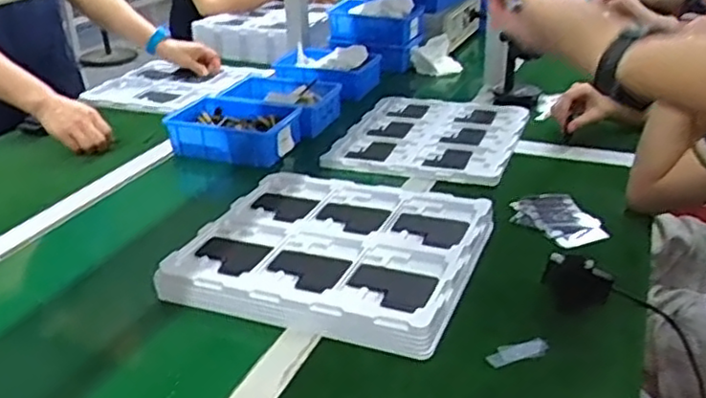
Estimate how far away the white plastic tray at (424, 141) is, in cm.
115.0
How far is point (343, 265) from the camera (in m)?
0.799
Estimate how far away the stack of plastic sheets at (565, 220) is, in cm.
89.0
